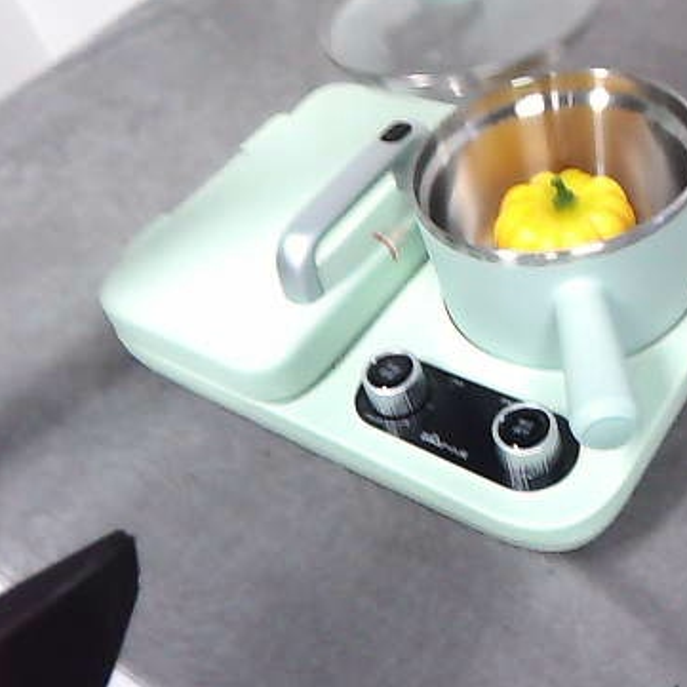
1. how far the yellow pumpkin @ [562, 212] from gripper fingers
The fingertips are 37.3 centimeters from the yellow pumpkin @ [562, 212].
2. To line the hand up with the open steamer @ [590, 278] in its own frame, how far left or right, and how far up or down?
The in-plane displacement from the gripper axis to the open steamer @ [590, 278] amounts to 6.7 centimeters right and 4.7 centimeters down.
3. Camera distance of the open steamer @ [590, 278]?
About 42.1 centimeters.
